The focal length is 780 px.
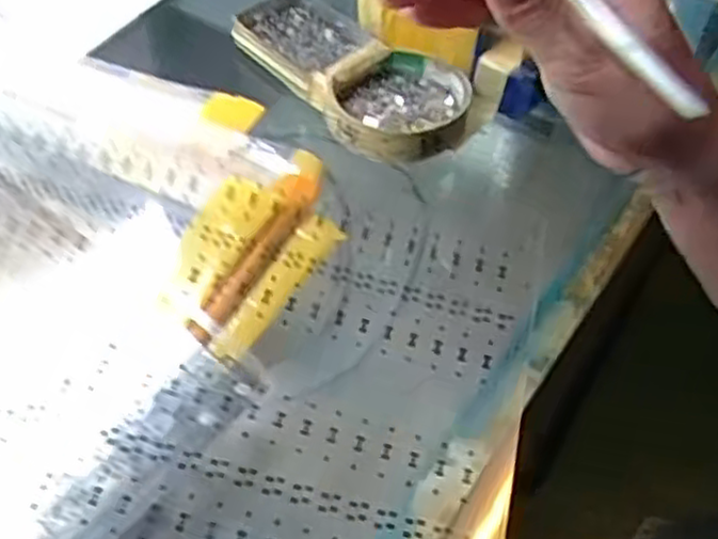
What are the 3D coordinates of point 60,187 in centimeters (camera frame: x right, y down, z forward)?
(-13.7, -3.8, 35.6)

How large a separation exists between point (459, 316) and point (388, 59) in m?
0.211

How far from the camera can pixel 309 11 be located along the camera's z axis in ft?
1.808

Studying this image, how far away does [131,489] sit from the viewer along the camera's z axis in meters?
0.278

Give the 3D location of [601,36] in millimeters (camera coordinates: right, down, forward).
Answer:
(80, -77, 268)

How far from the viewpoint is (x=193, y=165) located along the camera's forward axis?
1.225ft

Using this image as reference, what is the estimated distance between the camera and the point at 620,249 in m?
0.423

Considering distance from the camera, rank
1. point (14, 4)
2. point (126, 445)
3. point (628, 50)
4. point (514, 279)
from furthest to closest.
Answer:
point (14, 4) > point (514, 279) > point (126, 445) > point (628, 50)

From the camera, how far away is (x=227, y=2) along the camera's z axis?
0.686 metres

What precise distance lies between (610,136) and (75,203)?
230 millimetres

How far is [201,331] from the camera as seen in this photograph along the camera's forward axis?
0.336 meters

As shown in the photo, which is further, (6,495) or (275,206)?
(275,206)

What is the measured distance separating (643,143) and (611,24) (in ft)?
0.147

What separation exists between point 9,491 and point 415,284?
0.187m

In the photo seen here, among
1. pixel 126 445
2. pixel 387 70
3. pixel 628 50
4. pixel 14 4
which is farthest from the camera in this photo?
pixel 14 4

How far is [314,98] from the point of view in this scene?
48.6 centimetres

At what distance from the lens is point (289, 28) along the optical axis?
0.547m

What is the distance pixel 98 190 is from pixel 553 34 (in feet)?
0.679

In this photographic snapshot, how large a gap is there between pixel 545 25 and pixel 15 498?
255 millimetres

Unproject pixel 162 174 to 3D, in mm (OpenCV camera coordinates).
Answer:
(-92, -44, 363)

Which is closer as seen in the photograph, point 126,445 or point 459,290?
point 126,445

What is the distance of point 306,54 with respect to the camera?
52.6cm

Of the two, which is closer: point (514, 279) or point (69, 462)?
point (69, 462)
